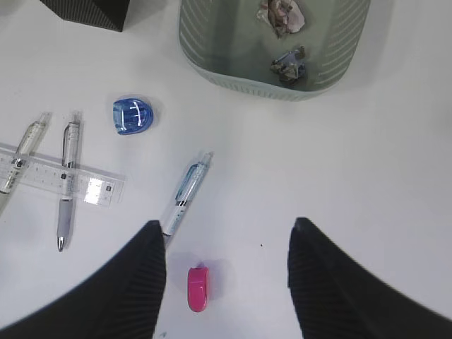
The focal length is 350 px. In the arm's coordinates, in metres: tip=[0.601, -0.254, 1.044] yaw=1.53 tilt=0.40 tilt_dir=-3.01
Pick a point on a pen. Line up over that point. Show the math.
Pen: at (198, 169)
Going straight down, the gripper lands at: (236, 170)
Error right in the image ≈ -0.040 m
Error up in the image ≈ 0.001 m
Image right, in the arm's axes = (cos(yaw), sin(yaw)) = (cos(1.53), sin(1.53)) = (0.041, 0.999)
Image up, in the arm's axes = (-sin(yaw), cos(yaw)) = (-0.999, 0.041)
Move = error right · image right + error up · image up = -0.040 · (0.041, 0.999) + 0.001 · (-0.999, 0.041) = (-0.003, -0.040) m
New position = tip + move = (0.601, -0.254) + (-0.003, -0.040) = (0.598, -0.294) m
Length of the move = √((-0.003)² + (-0.040)²) = 0.040 m
Lined up before the move (within 0.02 m)? 0.040 ≥ 0.02, so no
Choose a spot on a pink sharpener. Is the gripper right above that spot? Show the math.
Pink sharpener: at (198, 275)
Going straight down, the gripper lands at: (236, 170)
Error right in the image ≈ -0.038 m
Error up in the image ≈ -0.102 m
Image right, in the arm's axes = (cos(yaw), sin(yaw)) = (cos(1.53), sin(1.53)) = (0.041, 0.999)
Image up, in the arm's axes = (-sin(yaw), cos(yaw)) = (-0.999, 0.041)
Move = error right · image right + error up · image up = -0.038 · (0.041, 0.999) + (-0.102) · (-0.999, 0.041) = (0.100, -0.042) m
New position = tip + move = (0.601, -0.254) + (0.100, -0.042) = (0.701, -0.296) m
Length of the move = √(0.100² + (-0.042)²) = 0.108 m
Lined up (within 0.02 m)? 0.108 ≥ 0.02, so no
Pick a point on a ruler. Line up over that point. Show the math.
Ruler: at (96, 187)
Going straight down, the gripper lands at: (236, 170)
Error right in the image ≈ -0.153 m
Error up in the image ≈ -0.018 m
Image right, in the arm's axes = (cos(yaw), sin(yaw)) = (cos(1.53), sin(1.53)) = (0.041, 0.999)
Image up, in the arm's axes = (-sin(yaw), cos(yaw)) = (-0.999, 0.041)
Move = error right · image right + error up · image up = -0.153 · (0.041, 0.999) + (-0.018) · (-0.999, 0.041) = (0.012, -0.154) m
New position = tip + move = (0.601, -0.254) + (0.012, -0.154) = (0.613, -0.408) m
Length of the move = √(0.012² + (-0.154)²) = 0.154 m
Lined up before the move (within 0.02 m)? 0.154 ≥ 0.02, so no
